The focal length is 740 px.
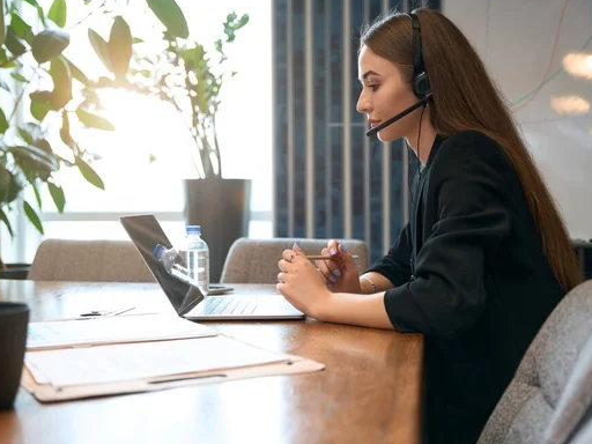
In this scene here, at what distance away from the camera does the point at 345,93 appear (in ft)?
11.6

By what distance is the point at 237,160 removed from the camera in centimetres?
379

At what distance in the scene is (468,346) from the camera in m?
1.27

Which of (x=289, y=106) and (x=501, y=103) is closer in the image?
(x=501, y=103)

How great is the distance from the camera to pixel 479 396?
126 cm

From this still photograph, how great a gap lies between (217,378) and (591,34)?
110 inches

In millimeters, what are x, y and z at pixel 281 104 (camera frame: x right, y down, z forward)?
(-70, -567, 3580)

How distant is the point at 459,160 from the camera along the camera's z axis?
1.25 m

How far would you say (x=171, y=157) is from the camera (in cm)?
378

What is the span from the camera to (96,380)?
2.54 feet

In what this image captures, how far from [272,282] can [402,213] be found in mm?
1529

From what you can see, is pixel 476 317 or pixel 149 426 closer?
pixel 149 426

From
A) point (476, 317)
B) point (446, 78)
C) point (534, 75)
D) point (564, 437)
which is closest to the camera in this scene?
point (564, 437)

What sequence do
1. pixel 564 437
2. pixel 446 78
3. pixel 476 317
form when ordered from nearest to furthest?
pixel 564 437 → pixel 476 317 → pixel 446 78

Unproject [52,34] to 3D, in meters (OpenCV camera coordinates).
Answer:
(-0.51, -0.39, 1.54)

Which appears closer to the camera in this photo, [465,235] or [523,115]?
[465,235]

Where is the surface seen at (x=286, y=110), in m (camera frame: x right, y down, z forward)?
(-0.05, -0.54, 3.58)

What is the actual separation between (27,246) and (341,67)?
1.96m

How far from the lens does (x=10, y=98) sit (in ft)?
13.2

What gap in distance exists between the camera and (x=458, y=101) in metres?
1.42

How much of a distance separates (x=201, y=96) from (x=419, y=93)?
73.7 inches

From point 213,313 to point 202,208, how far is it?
2.03 metres

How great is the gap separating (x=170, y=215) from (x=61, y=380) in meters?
3.12
